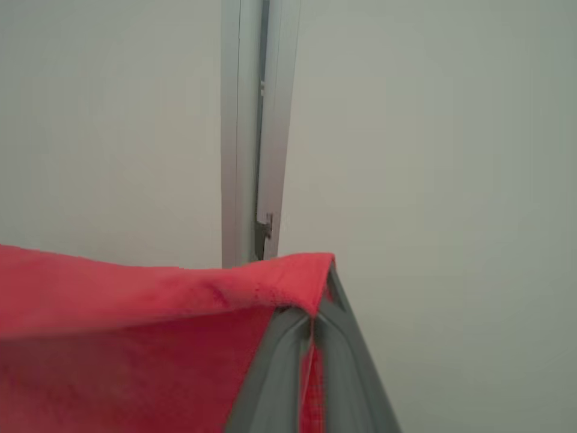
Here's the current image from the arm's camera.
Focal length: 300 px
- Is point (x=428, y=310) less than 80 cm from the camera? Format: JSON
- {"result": true}
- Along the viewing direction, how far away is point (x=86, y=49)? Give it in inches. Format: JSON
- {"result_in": 14.2}
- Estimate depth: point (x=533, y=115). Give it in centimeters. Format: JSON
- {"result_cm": 24.7}
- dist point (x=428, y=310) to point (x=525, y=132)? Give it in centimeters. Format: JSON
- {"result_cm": 20.1}
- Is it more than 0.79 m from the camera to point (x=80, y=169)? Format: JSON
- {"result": false}
